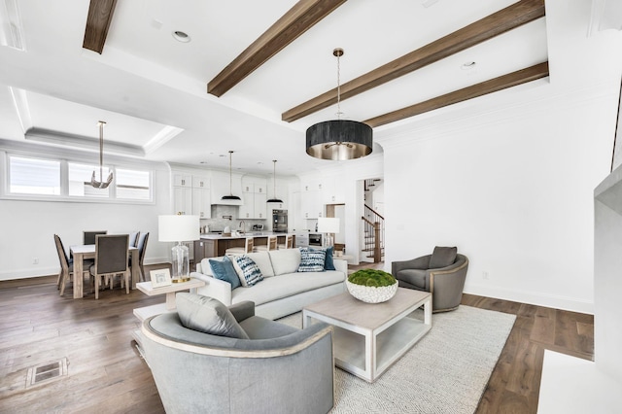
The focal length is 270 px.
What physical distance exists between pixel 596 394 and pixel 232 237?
6379 millimetres

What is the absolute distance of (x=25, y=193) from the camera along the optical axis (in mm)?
5777

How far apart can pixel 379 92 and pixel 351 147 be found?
4.09 ft

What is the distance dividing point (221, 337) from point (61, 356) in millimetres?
2325

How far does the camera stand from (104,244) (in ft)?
14.8

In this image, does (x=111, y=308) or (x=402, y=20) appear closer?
(x=402, y=20)

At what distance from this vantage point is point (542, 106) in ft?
12.5

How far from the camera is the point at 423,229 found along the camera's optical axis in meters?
4.95

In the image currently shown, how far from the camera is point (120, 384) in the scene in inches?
82.7

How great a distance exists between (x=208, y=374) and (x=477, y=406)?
5.76ft

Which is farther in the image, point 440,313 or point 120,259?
point 120,259

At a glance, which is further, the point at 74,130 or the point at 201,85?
the point at 74,130

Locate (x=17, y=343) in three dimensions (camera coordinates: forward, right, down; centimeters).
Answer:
(279, -298, 138)

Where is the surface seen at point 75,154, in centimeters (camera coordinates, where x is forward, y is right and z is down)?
(630, -540, -121)

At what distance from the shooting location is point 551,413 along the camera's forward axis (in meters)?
1.25

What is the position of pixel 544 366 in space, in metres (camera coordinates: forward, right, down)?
(1.63, 1.39, 0.95)

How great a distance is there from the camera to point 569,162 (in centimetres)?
362

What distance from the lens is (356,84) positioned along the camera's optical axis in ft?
11.2

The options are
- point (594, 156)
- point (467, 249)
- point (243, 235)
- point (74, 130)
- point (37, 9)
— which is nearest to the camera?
point (37, 9)

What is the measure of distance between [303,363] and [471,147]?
4.32 meters

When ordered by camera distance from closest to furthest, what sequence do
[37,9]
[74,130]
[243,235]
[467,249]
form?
[37,9], [467,249], [74,130], [243,235]

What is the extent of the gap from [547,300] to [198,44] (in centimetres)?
531

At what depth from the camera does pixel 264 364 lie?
136cm
